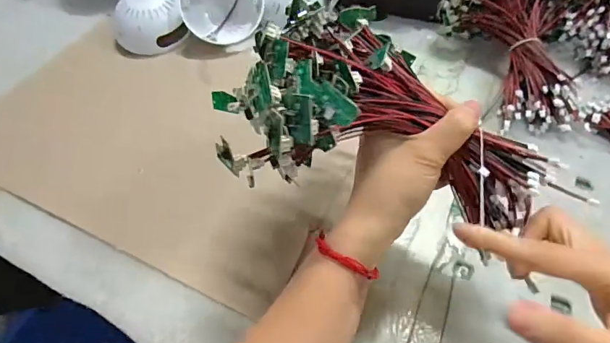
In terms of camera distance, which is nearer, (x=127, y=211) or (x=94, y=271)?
(x=94, y=271)

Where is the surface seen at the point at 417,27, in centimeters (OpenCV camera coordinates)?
(15.4, -19.9, 60.9)

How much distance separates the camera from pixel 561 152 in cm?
48.6

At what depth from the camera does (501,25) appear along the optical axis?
0.539 metres

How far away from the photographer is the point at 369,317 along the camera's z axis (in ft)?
1.275

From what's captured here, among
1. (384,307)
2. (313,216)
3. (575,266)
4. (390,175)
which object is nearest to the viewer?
(575,266)

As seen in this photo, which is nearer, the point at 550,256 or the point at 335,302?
the point at 550,256

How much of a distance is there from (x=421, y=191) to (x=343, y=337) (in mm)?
118

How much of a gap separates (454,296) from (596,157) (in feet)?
0.752

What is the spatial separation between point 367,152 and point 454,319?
6.75 inches

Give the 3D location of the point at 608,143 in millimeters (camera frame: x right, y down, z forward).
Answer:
(321, -30, 478)

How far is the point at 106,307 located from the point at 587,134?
0.517 metres

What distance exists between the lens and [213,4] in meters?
0.619

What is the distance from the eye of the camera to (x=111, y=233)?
1.733 feet

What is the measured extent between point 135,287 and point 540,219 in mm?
335

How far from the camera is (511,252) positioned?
0.261 meters

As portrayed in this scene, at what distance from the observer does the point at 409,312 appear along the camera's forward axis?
1.275 feet

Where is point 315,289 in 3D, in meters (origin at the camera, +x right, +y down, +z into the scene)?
(0.007, 0.081, 0.310)

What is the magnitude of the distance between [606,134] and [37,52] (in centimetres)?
83.0

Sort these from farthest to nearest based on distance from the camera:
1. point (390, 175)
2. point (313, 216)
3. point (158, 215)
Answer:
point (158, 215)
point (313, 216)
point (390, 175)

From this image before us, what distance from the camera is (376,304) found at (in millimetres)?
394

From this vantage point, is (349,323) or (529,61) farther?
(529,61)

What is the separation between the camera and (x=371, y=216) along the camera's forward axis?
0.310 meters
